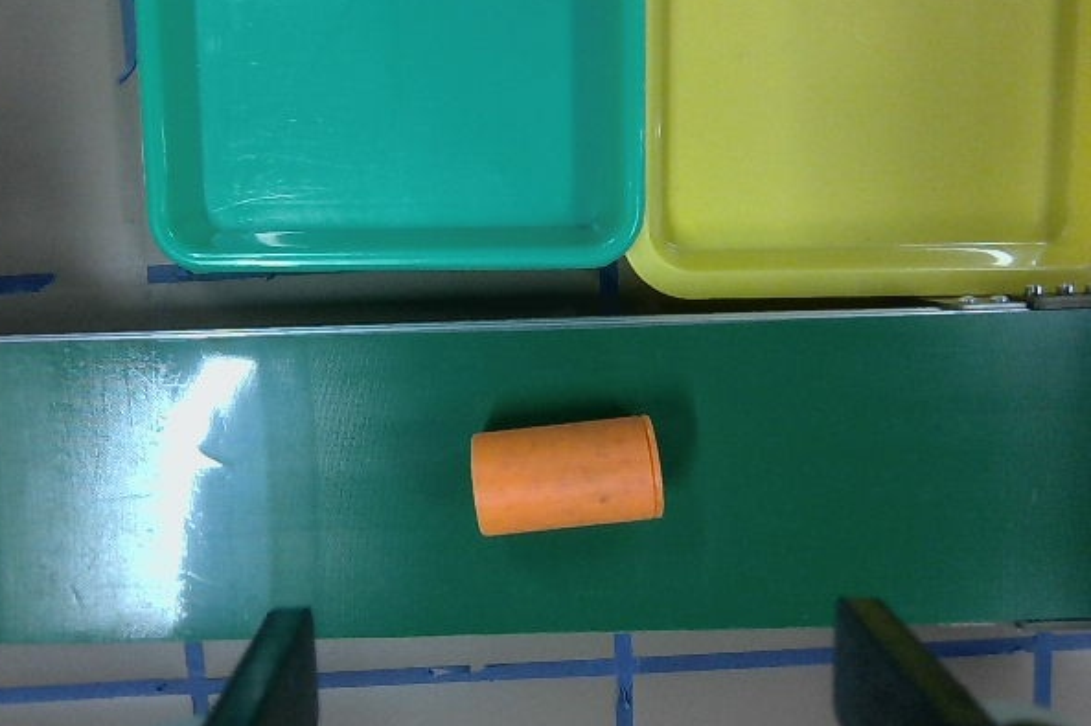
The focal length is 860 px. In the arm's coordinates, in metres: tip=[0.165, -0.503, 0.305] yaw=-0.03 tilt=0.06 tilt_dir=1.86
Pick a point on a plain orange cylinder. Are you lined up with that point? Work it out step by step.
Plain orange cylinder: at (573, 475)
Where the gripper would land: (543, 410)
Error right in the image ≈ 0.012 m
Error up in the image ≈ -0.025 m
Image right, in the arm's axes = (cos(yaw), sin(yaw)) = (cos(-0.03), sin(-0.03)) = (1.000, -0.030)
Image up, in the arm's axes = (-sin(yaw), cos(yaw)) = (0.030, 1.000)
Move = error right * image right + error up * image up = 0.012 * (1.000, -0.030) + (-0.025) * (0.030, 1.000) = (0.011, -0.025) m
Target = tip + move = (0.165, -0.503) + (0.011, -0.025) = (0.176, -0.528) m
Length of the move = sqrt(0.011^2 + (-0.025)^2) = 0.027 m
Lined up (within 0.02 m)? 0.027 >= 0.02, so no
